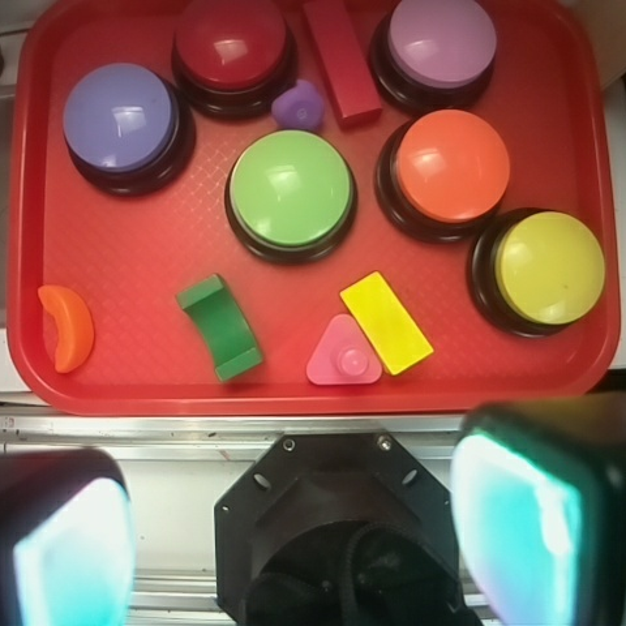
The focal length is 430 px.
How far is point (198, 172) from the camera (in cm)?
28.6
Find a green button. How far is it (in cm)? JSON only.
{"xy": [290, 189], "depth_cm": 25.4}
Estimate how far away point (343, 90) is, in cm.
28.1
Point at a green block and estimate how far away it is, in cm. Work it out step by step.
Location: (221, 327)
Opposite edges: (198, 284), (244, 372)
Size in the image = √((244 - 198)² + (372 - 284)²) = 99 px
Physical size ≈ 5.9 cm
Distance = focal length · physical size / size in the image = 430 · 5.9 / 99 = 25.6 cm
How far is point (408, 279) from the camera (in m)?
0.285
